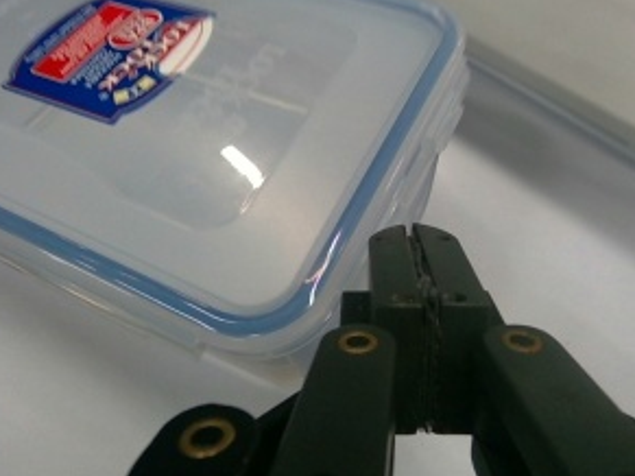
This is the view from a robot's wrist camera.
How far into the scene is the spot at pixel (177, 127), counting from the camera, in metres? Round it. 0.18
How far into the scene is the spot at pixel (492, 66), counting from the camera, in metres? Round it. 0.22
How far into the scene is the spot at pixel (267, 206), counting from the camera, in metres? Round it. 0.16
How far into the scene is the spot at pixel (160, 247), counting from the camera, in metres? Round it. 0.16
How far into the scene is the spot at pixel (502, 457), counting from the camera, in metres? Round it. 0.06
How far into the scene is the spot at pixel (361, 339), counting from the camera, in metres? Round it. 0.07
